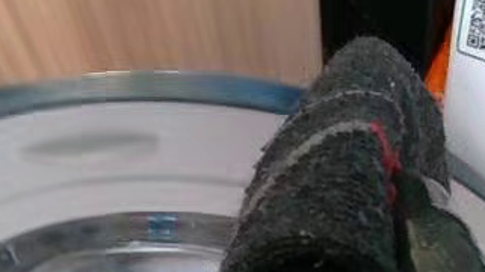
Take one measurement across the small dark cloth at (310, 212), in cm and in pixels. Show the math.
Actual size ≈ 1.8 cm
Edges: (250, 184), (395, 252)
Apparent size = √((395 − 250)² + (252 − 184)²) = 160 px
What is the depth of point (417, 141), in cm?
11.7
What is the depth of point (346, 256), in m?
0.06
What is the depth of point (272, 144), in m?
0.08
